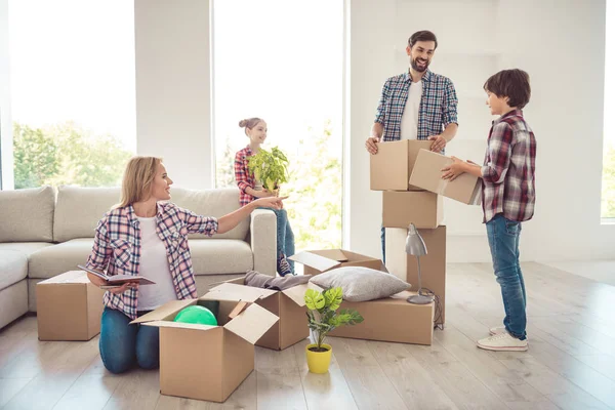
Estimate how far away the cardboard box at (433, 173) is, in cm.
285.7
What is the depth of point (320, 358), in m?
2.469
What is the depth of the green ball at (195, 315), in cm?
233.0
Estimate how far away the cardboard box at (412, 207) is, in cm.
302.3
